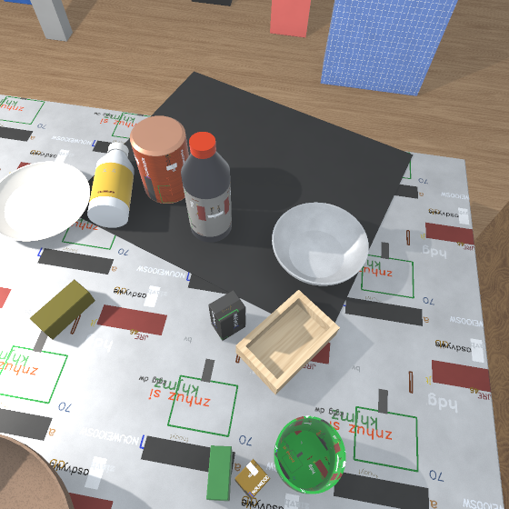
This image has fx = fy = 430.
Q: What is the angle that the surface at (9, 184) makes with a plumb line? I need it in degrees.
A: 53
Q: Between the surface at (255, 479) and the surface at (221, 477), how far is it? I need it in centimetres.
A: 3.3
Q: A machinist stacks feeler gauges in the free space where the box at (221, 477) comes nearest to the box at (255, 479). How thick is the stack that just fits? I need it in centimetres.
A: 0.5
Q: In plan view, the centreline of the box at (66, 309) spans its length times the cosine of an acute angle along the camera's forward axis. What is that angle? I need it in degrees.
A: 36
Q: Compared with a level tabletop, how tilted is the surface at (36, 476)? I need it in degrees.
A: 41
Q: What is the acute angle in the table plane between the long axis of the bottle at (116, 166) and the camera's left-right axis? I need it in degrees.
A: 87
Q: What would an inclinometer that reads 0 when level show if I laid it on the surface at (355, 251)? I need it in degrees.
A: 49
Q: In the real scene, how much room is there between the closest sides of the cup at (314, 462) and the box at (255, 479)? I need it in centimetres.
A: 1.1
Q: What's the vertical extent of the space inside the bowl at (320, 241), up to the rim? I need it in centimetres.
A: 3.3
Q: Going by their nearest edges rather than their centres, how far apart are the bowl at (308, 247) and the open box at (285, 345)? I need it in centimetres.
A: 1.2
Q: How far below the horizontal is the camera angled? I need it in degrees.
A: 59
